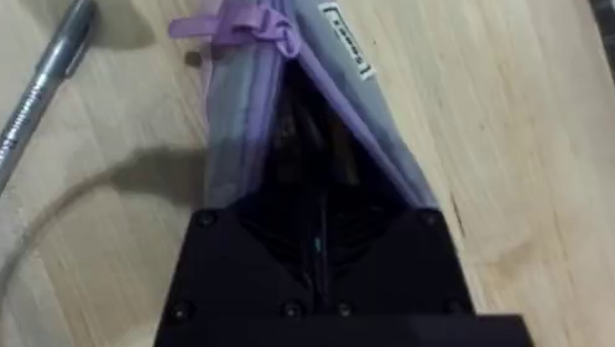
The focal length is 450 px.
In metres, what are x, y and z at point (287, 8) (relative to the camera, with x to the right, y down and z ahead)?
(-0.008, -0.070, 0.187)

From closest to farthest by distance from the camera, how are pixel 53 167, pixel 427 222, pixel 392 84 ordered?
pixel 427 222
pixel 53 167
pixel 392 84

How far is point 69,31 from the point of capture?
228 millimetres

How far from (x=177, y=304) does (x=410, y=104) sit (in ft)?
0.634

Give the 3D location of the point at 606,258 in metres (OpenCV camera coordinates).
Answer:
(0.205, 0.058, 0.310)

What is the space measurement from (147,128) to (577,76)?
277mm

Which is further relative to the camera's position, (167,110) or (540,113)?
(540,113)

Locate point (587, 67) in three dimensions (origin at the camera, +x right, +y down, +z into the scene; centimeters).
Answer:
(18.9, -7.2, 30.0)

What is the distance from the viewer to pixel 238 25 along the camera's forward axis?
185mm

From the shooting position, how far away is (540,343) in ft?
0.995

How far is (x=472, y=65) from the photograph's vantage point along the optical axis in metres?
0.283

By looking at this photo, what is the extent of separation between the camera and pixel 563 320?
1.001ft

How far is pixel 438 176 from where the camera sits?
282 millimetres

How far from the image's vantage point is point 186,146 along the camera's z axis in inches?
9.95

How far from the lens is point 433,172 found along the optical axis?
0.923 feet

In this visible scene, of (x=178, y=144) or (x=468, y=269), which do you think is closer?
(x=178, y=144)

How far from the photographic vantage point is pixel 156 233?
0.829 feet

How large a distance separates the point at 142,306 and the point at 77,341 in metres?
0.037

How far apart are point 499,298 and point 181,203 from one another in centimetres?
20.8

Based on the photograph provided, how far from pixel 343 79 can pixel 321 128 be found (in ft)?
0.075

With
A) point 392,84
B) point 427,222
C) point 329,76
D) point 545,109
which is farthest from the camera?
point 545,109

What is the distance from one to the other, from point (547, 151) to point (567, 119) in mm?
27

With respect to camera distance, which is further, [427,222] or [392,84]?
[392,84]
